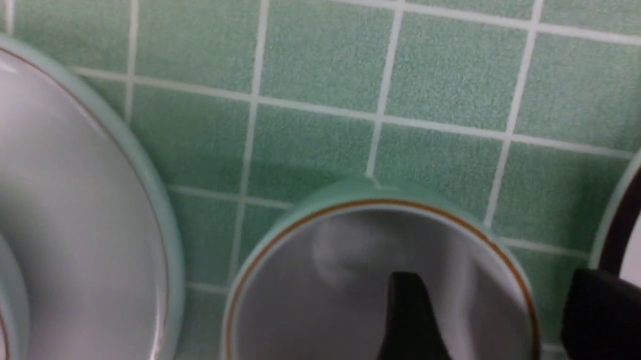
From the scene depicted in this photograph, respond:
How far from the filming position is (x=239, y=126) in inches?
6.85

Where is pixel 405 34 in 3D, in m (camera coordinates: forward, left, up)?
(0.164, -0.027, 0.055)

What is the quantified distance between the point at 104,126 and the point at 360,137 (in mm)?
91

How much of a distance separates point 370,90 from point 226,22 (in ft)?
0.19

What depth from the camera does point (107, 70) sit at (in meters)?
0.17

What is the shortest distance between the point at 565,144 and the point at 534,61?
0.03m

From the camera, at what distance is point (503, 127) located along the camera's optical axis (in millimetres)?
168

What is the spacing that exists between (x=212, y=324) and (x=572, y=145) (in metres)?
0.16

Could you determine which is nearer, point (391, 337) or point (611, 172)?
point (391, 337)

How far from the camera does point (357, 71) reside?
0.17 metres

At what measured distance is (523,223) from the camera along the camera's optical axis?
0.17 meters

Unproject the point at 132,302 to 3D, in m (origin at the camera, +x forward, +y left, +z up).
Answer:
(0.174, 0.075, -0.043)

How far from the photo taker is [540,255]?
177 mm

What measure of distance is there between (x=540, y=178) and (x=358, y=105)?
74 mm

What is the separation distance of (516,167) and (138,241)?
0.14 meters

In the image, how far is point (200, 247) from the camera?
0.608 ft

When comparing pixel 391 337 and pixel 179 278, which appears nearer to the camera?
pixel 391 337

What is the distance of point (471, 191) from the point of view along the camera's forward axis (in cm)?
17.4

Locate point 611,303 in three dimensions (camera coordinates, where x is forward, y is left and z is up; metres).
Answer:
(0.092, -0.057, -0.023)

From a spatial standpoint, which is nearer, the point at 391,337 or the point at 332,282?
the point at 391,337

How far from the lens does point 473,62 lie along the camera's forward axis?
16.4 cm
